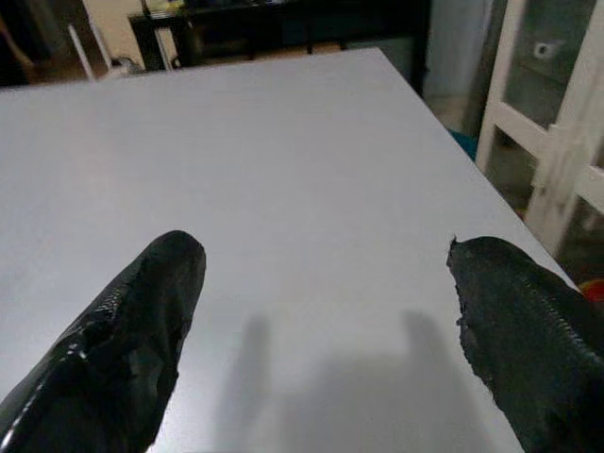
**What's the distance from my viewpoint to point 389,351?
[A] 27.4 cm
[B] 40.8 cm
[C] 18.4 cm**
[C] 18.4 cm

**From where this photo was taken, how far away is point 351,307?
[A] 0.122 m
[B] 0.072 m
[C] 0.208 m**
[C] 0.208 m

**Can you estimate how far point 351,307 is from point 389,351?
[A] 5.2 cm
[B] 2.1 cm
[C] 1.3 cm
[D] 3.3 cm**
[D] 3.3 cm

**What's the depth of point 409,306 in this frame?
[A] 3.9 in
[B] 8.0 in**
[B] 8.0 in

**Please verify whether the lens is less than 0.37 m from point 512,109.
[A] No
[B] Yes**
[A] No

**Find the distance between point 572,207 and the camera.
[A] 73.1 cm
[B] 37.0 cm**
[A] 73.1 cm

